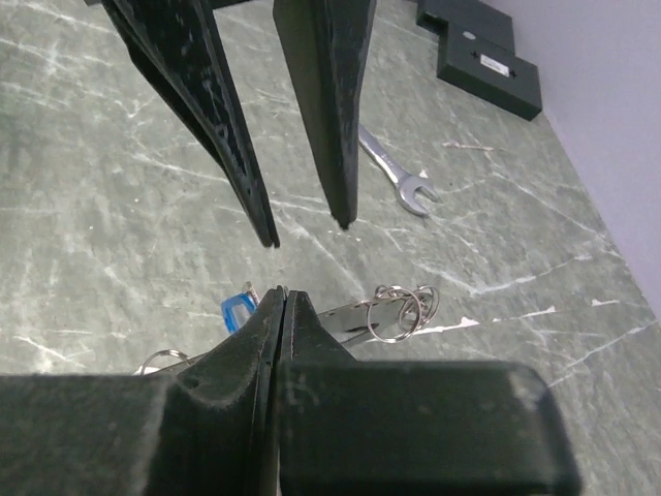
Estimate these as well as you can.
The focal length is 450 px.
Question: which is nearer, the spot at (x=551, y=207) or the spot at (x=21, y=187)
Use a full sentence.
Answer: Between the spot at (x=551, y=207) and the spot at (x=21, y=187), the one more in the foreground is the spot at (x=21, y=187).

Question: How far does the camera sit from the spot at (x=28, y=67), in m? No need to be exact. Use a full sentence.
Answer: Seen from the camera, the spot at (x=28, y=67) lies at a depth of 0.40 m.

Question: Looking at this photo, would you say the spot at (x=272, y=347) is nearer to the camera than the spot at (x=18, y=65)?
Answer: yes

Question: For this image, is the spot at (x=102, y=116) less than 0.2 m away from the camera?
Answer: no

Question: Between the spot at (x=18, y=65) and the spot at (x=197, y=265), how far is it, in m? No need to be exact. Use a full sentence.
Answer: The distance from the spot at (x=197, y=265) to the spot at (x=18, y=65) is 0.25 m.

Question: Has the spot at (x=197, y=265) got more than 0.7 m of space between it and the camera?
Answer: no

